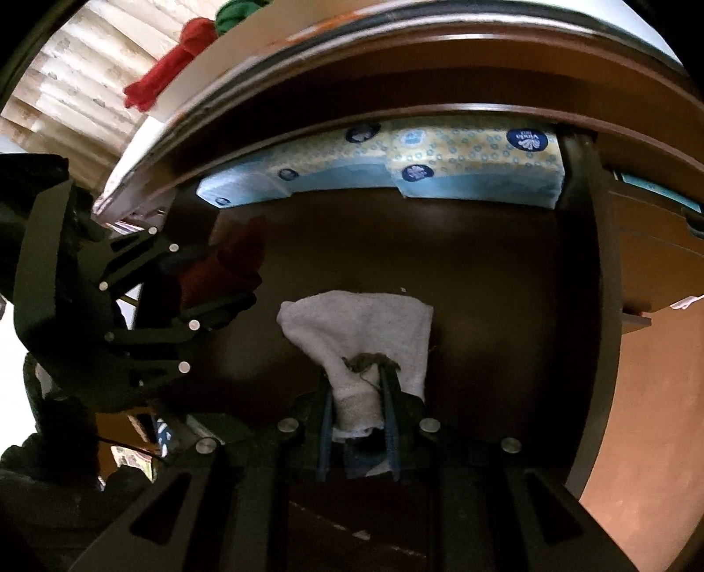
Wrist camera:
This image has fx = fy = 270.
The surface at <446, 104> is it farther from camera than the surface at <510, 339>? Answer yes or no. No.
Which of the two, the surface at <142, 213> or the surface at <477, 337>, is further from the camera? The surface at <142, 213>.
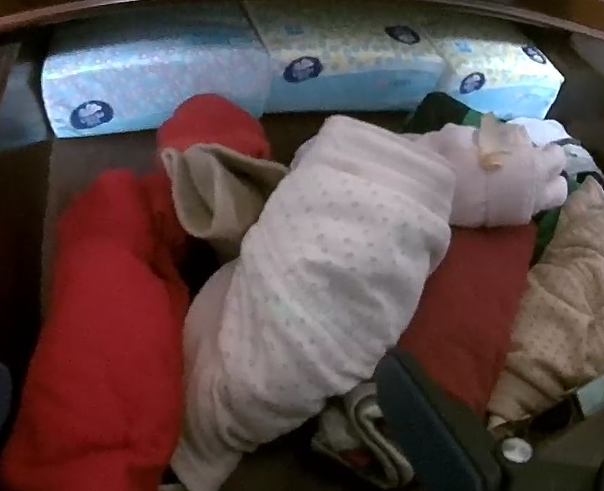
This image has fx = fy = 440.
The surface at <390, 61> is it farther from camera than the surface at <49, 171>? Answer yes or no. Yes.
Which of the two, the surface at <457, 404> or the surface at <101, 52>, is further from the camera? The surface at <101, 52>.
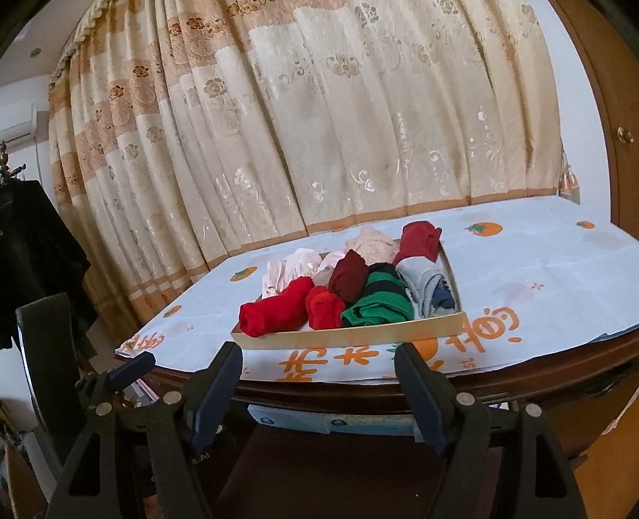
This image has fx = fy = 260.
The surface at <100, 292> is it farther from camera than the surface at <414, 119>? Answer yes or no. Yes.
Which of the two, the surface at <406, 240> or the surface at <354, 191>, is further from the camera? The surface at <354, 191>.
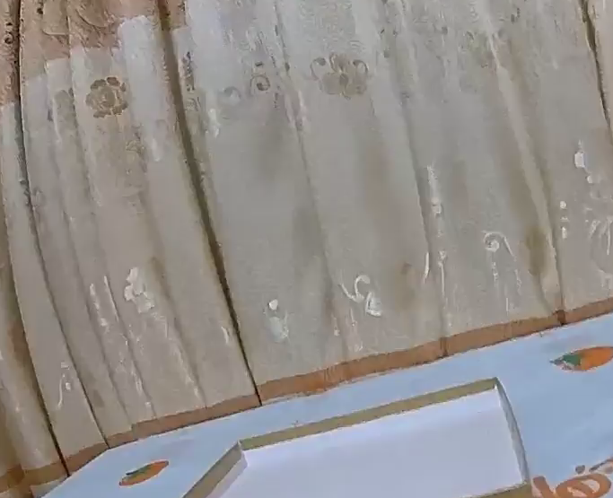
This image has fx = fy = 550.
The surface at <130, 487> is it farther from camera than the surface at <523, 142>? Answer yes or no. No.
